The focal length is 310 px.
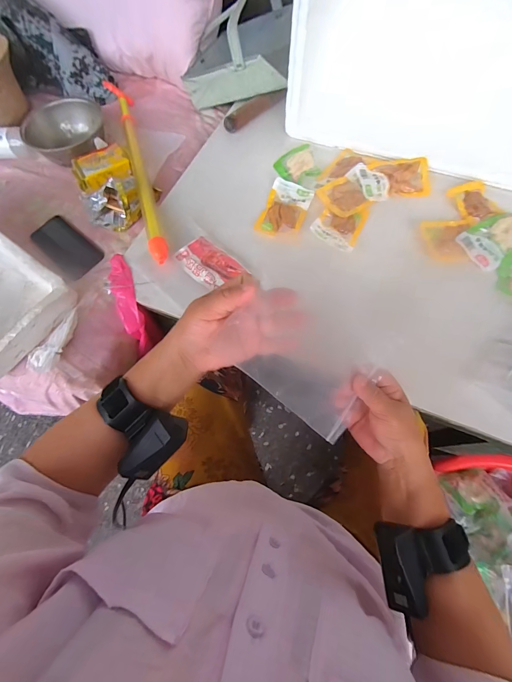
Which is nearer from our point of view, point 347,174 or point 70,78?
point 347,174

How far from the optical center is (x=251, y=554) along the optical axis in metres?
0.261

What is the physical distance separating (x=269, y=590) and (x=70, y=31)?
1191mm

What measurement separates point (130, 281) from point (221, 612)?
18.78 inches

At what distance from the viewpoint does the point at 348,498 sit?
17.10 inches

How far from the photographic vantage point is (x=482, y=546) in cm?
56.5

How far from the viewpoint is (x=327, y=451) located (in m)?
0.840

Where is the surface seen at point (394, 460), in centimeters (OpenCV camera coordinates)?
(14.2, 12.2, 31.2)

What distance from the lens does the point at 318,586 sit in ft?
0.828

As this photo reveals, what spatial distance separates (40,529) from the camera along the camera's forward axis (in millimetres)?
244

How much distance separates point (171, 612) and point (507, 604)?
0.634 m

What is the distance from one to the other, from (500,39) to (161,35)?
0.758m

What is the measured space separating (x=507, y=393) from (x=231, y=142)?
2.271 feet

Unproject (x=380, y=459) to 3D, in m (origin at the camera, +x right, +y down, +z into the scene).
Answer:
(0.132, 0.125, 0.323)

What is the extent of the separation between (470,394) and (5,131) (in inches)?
42.25

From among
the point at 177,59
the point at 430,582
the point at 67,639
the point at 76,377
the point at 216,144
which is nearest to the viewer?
the point at 67,639

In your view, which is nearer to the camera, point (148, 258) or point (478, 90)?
point (148, 258)

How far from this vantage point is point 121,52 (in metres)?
0.787

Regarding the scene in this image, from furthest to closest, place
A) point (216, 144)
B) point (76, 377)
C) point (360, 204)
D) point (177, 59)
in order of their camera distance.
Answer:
point (177, 59) → point (216, 144) → point (360, 204) → point (76, 377)

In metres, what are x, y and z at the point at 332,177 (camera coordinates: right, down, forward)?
(0.153, -0.327, 0.611)

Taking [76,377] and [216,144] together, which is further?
[216,144]

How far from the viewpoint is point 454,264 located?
1.702 ft

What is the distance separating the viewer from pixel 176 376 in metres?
0.296
